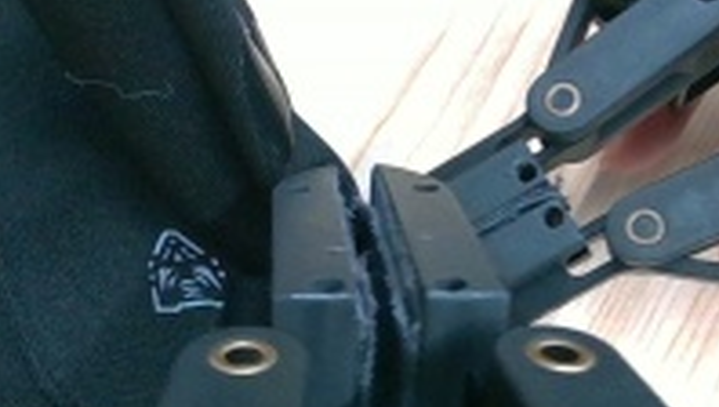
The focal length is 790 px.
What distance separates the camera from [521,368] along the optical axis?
7.2 centimetres

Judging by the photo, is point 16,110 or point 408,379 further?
point 16,110

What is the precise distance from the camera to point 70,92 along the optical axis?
14.7cm

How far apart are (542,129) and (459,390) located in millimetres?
54

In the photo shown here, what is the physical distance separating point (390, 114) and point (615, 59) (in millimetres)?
60

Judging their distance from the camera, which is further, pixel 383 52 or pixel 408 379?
pixel 383 52

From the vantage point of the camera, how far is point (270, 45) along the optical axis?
0.556ft

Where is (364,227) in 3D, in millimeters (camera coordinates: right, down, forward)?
(1, 3, 105)

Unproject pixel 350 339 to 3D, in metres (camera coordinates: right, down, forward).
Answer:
(-0.001, 0.014, 0.082)

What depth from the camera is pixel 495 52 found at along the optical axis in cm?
19.4

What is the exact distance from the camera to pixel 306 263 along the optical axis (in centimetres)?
8.8

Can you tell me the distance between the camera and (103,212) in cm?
13.9

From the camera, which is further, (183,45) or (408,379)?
(183,45)

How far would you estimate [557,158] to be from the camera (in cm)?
12.9

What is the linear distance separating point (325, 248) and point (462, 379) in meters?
0.022

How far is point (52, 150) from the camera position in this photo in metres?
0.142

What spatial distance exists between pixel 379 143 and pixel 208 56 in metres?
0.054

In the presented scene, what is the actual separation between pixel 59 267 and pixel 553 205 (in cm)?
8.2

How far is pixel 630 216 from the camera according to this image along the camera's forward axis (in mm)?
118

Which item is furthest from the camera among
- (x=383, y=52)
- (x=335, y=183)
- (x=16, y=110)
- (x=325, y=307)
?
(x=383, y=52)

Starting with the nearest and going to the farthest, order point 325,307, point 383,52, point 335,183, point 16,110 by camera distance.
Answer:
point 325,307
point 335,183
point 16,110
point 383,52

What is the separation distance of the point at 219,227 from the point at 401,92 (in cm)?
6.0

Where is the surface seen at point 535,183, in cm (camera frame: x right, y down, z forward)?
(2.7, -0.3, 12.3)
